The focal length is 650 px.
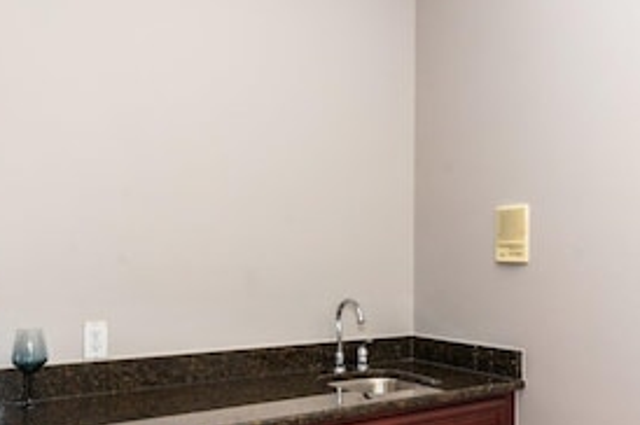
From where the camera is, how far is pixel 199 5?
250cm

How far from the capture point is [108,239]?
2265 millimetres

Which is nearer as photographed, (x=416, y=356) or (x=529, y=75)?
(x=529, y=75)

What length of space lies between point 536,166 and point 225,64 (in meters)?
1.14

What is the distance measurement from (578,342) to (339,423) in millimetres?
817

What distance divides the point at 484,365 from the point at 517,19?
126 centimetres

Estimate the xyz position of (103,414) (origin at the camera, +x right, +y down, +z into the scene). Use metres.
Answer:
(-0.58, 0.57, 1.89)

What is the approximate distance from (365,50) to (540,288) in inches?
49.0

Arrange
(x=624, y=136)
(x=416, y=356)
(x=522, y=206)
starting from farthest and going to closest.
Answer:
(x=416, y=356) → (x=522, y=206) → (x=624, y=136)

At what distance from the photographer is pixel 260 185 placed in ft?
8.33

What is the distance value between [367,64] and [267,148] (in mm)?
590

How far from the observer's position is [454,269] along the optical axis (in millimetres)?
2583

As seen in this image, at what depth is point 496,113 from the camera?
2.44 meters

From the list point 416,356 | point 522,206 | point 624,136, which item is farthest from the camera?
point 416,356

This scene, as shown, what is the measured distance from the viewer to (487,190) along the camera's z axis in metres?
2.45

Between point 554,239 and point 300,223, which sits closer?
point 554,239

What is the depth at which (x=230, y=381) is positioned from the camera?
2351 millimetres

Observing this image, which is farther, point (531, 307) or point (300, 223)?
point (300, 223)

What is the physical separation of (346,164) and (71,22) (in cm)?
101

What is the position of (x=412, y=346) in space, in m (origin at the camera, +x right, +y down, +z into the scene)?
(0.40, 0.58, 2.76)

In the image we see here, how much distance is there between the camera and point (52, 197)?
2.20 metres

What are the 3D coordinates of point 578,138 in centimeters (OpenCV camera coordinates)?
(84, -24, 207)

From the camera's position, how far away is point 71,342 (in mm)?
2170
